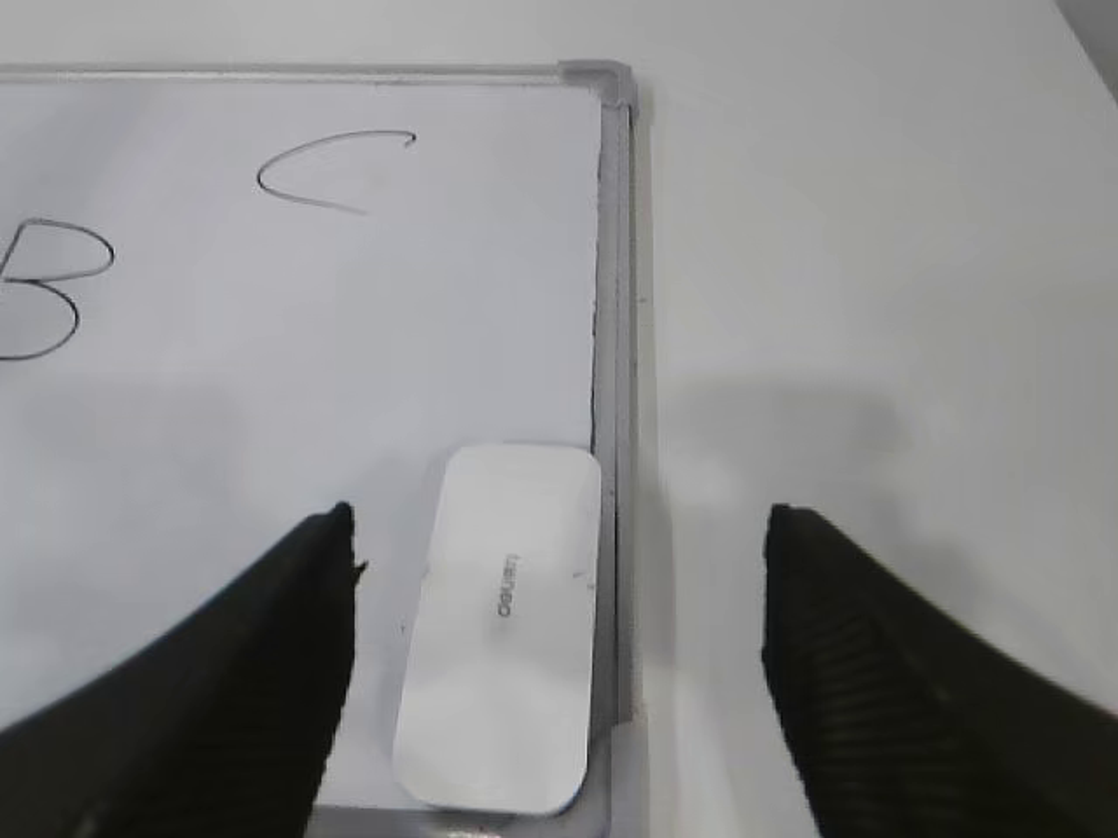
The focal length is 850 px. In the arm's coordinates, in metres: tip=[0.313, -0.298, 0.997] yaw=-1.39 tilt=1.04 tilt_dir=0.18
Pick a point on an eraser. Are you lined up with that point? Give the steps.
Eraser: pixel (500, 627)
Where the gripper would land if lowered straight down: (553, 801)
Gap right in the picture ≈ -0.017 m
Gap up in the picture ≈ 0.054 m
Picture right, in the arm's axes = (cos(yaw), sin(yaw)) = (cos(-1.39), sin(-1.39)) = (0.180, -0.984)
Picture up, in the arm's axes = (-sin(yaw), cos(yaw)) = (0.984, 0.180)
Move = gap right × picture right + gap up × picture up = -0.017 × (0.180, -0.984) + 0.054 × (0.984, 0.180) = (0.050, 0.026) m
Goal = tip + move = (0.313, -0.298) + (0.050, 0.026) = (0.363, -0.272) m
Length of the move = √(0.050² + 0.026²) = 0.056 m
Lined up (within 0.02 m)? 0.056 ≥ 0.02, so no
